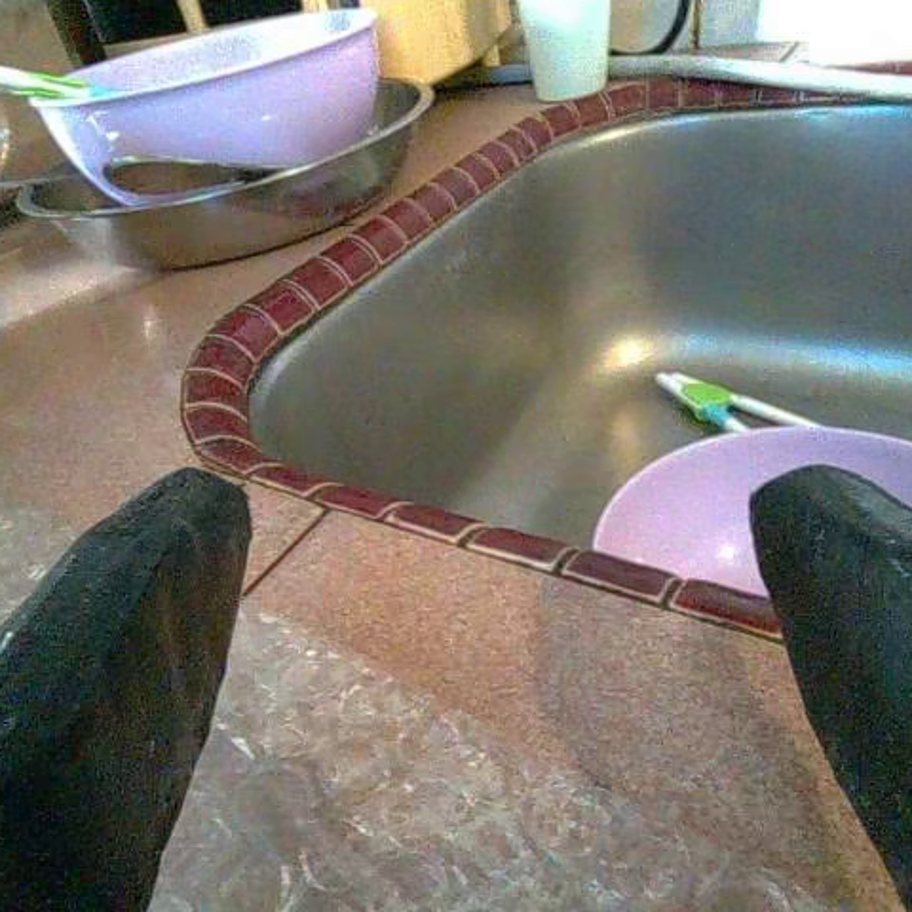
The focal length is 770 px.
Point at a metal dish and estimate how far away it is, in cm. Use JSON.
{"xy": [219, 223], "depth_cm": 27.0}
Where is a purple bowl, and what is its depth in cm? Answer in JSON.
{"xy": [268, 94], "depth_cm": 26.8}
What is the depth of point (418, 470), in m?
0.321
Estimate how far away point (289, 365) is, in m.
0.253
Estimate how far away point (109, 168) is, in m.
0.278
